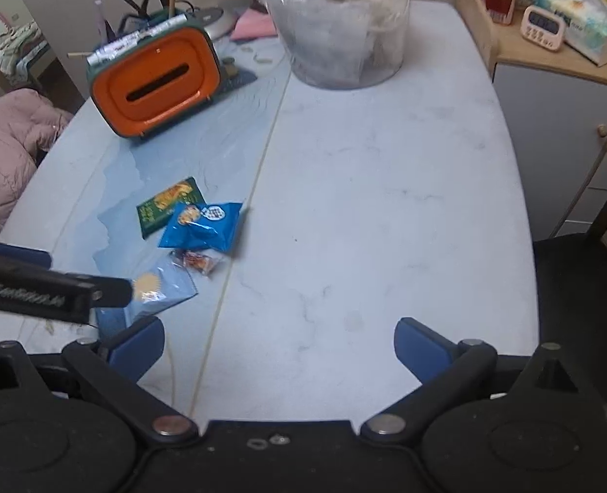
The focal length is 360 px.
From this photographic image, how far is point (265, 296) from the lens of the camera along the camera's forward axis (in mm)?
354

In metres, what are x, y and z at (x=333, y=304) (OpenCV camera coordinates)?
(0.028, 0.054, 0.338)

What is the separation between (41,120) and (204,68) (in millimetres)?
761

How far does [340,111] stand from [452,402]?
1.510ft

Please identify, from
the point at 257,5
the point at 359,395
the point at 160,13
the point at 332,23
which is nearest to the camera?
the point at 359,395

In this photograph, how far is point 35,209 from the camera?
0.49 m

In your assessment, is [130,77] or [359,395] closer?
[359,395]

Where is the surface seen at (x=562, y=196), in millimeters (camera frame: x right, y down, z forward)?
(597, -108, 675)

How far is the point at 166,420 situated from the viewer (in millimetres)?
57

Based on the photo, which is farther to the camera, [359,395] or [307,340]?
[307,340]

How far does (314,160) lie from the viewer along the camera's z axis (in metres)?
0.43

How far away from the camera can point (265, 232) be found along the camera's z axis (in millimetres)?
392

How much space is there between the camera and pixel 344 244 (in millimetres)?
369

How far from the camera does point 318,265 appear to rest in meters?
0.36

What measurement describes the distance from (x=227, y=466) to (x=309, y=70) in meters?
0.53

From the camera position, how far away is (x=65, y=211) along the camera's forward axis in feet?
1.55

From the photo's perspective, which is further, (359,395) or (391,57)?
(391,57)

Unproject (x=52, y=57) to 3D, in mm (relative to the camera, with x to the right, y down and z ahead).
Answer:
(-2353, -1780, 2480)

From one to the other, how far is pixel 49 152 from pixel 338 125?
0.56 m

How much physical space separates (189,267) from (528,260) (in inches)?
14.13

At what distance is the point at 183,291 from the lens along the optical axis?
36.7 centimetres

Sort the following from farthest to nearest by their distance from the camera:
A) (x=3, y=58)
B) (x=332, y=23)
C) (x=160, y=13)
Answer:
(x=3, y=58), (x=160, y=13), (x=332, y=23)

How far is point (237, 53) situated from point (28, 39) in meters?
3.30
